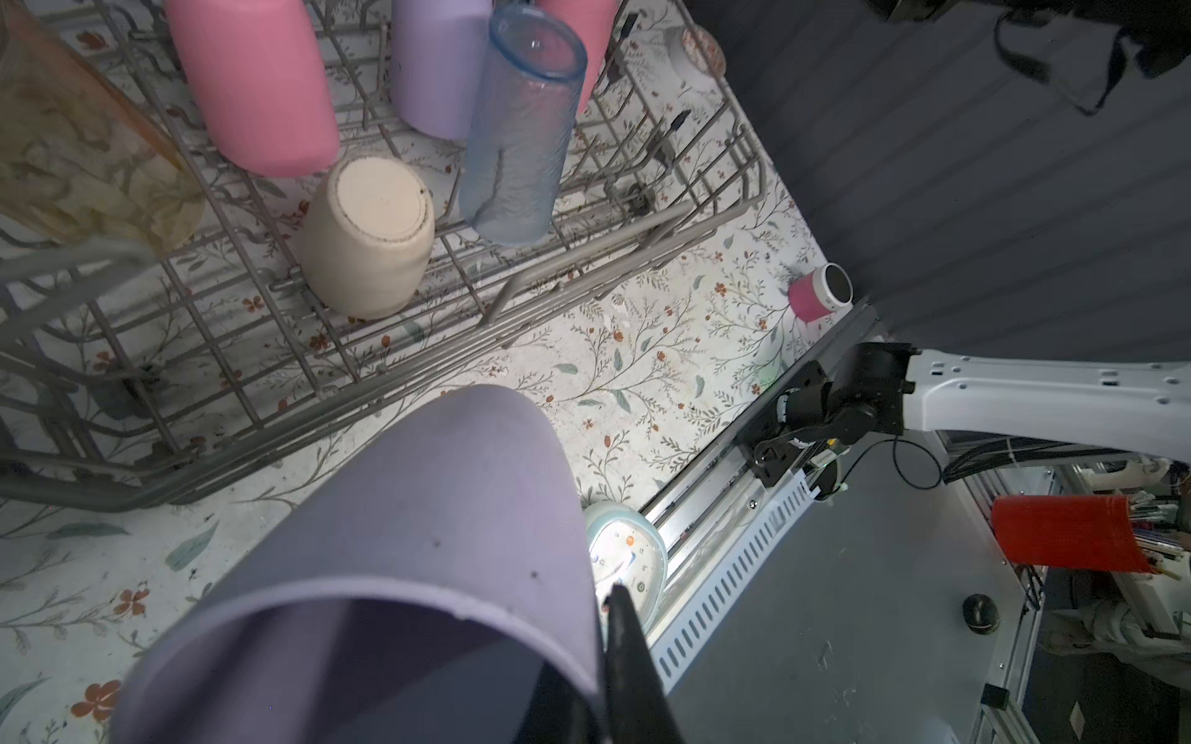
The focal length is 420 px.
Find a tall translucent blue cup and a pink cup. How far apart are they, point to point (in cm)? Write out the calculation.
Tall translucent blue cup: pixel (535, 63), depth ≈ 25.9 cm
Pink cup: pixel (820, 292), depth ≈ 56.5 cm
Offset in the image plane ≈ 35.1 cm
Depth offset = 56.5 - 25.9 = 30.6 cm
Distance = sqrt(offset in the image plane^2 + depth offset^2) = sqrt(35.1^2 + 30.6^2) = 46.6 cm
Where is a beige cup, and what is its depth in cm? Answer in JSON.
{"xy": [361, 246], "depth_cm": 22.3}
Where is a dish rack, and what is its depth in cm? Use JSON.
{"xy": [105, 445], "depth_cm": 25.2}
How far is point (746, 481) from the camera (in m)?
0.486
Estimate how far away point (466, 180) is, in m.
0.339
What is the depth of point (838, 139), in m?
0.639
